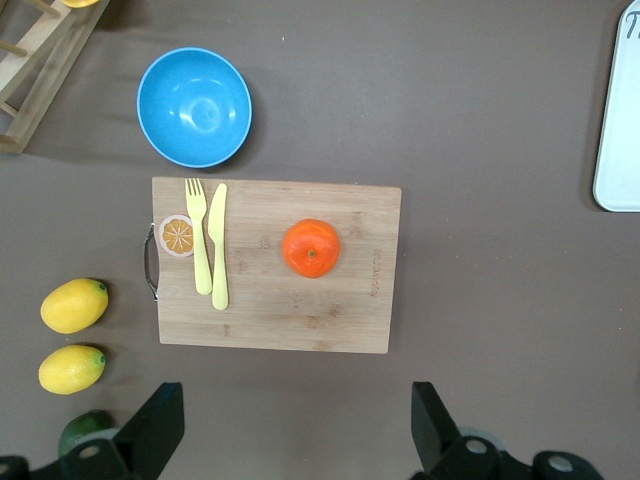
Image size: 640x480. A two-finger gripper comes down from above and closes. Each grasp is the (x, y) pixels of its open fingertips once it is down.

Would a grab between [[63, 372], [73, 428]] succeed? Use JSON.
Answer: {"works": false, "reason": "finger_hits_object"}

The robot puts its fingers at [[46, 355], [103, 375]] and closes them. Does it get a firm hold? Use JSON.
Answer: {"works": true}

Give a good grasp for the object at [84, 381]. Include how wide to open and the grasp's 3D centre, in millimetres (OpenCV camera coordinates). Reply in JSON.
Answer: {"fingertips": [[52, 344], [97, 389]], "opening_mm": 87, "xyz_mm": [-346, 171, 537]}

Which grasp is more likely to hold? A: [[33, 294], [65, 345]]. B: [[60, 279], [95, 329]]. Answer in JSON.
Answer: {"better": "B", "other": "slips"}

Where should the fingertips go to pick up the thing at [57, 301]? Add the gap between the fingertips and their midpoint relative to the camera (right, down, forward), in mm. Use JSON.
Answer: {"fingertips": [[60, 278], [96, 329]], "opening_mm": 84, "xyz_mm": [-332, 81, 522]}

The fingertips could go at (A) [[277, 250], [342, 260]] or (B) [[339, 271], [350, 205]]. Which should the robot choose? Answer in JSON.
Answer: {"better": "A", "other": "slips"}

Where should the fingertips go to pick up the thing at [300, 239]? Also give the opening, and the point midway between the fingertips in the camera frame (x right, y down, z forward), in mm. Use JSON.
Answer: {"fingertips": [[276, 243], [345, 250]], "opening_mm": 90, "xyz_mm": [-16, 4, 501]}

